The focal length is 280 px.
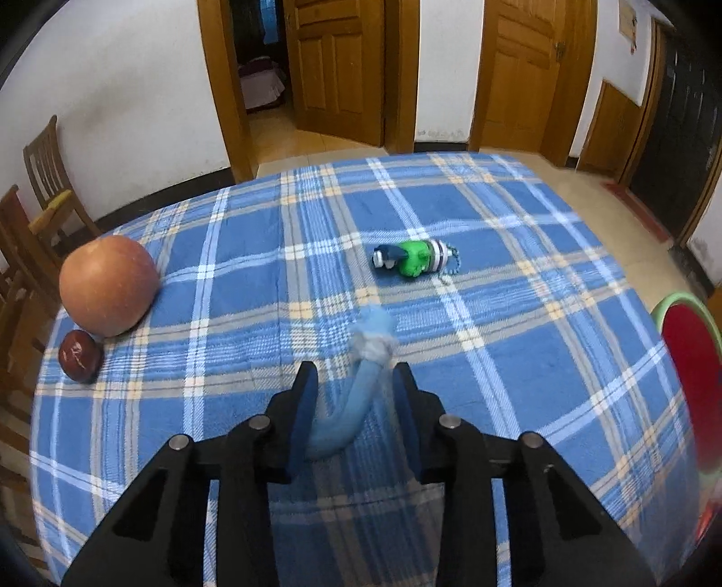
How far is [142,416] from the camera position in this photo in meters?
0.112

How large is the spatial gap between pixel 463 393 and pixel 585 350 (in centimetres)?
9.2

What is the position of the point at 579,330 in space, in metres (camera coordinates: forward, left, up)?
(0.136, -0.142, -0.020)

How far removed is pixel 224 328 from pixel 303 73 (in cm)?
206.3

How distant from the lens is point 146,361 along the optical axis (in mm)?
134

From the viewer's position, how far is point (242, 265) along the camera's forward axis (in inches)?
6.96

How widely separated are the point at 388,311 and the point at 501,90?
6.482 ft

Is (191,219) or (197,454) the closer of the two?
(197,454)

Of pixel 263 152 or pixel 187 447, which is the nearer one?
pixel 187 447

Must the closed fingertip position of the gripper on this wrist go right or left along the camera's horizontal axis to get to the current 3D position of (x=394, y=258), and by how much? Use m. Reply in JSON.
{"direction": "right", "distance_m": 0.020}

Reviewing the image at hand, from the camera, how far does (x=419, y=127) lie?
1.264m

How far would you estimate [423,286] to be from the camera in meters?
0.161

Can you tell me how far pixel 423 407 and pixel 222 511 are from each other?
0.068 meters

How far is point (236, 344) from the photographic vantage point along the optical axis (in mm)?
141

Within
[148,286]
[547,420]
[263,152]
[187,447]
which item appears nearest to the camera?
[187,447]

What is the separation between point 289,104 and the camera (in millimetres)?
2430

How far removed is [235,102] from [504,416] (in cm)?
145.1

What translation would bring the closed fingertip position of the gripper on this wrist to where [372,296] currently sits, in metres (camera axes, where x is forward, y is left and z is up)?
(0.026, -0.008, 0.036)

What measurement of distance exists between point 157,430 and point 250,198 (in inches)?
7.96

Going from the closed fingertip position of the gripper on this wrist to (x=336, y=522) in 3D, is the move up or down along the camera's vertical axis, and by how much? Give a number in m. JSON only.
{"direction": "down", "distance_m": 0.059}

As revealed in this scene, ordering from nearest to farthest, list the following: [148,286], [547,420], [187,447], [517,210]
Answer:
[187,447]
[547,420]
[148,286]
[517,210]

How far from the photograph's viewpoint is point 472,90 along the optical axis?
1097 millimetres

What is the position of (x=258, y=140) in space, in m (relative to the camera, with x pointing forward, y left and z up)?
(1.826, 0.778, 1.245)

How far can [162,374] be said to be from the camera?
0.129m

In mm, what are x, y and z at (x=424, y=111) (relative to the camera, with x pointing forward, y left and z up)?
(1190, -349, 983)

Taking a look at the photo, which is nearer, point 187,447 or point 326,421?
point 187,447

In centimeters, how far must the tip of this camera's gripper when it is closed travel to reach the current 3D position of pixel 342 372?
0.7
